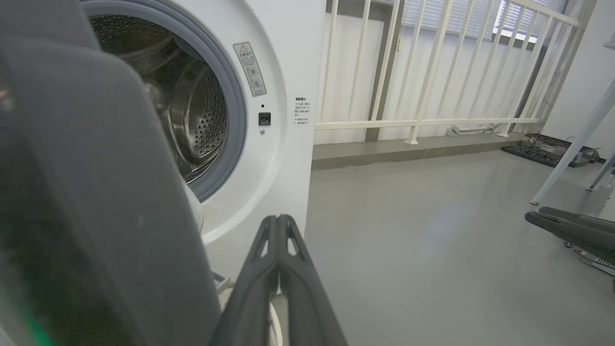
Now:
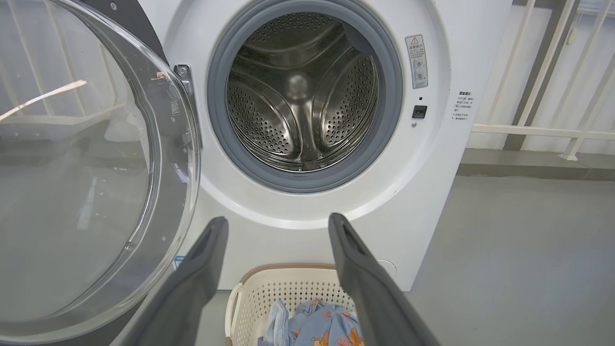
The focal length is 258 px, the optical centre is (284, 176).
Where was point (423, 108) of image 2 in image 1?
[267, 114]
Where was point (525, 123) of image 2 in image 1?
[376, 118]
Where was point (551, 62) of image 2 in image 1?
[388, 66]
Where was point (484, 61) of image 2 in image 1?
[310, 67]
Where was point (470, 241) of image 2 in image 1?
[345, 226]
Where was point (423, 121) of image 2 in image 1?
[270, 127]
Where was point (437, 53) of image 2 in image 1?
[268, 60]
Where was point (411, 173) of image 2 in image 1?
[270, 178]
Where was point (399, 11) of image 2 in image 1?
[221, 18]
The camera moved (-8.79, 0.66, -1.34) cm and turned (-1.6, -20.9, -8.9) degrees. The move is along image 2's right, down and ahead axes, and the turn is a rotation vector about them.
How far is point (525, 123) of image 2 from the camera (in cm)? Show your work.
Match in image 1: (376, 118)
Lens distortion: too large to triangulate
Estimated depth: about 125.3 cm
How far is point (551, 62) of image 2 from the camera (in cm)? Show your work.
Match in image 1: (388, 66)
Lens distortion: too large to triangulate
Estimated depth: about 110.8 cm
